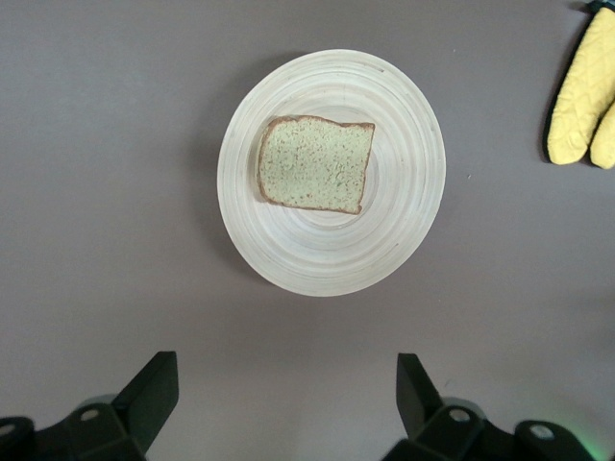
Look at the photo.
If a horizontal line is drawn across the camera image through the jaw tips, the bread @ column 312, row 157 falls above it.
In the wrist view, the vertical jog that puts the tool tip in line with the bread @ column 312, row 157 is 13 cm up.
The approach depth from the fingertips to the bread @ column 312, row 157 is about 29 cm.
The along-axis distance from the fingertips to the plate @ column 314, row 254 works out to 33 cm.
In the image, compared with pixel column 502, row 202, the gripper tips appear lower.
